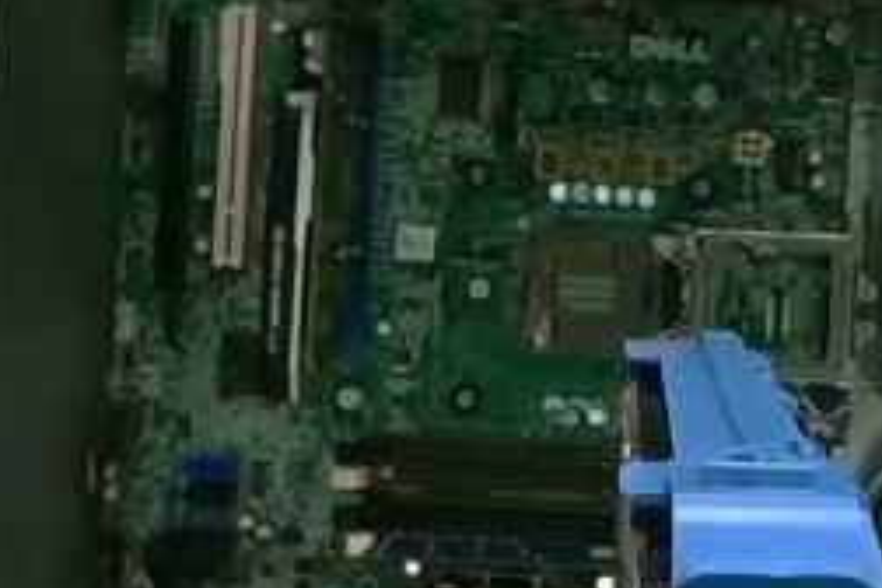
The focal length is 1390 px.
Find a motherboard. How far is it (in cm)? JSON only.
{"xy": [421, 190], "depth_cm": 46.7}
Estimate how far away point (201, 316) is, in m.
0.46
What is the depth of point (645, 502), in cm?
14.2
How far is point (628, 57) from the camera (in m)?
0.47
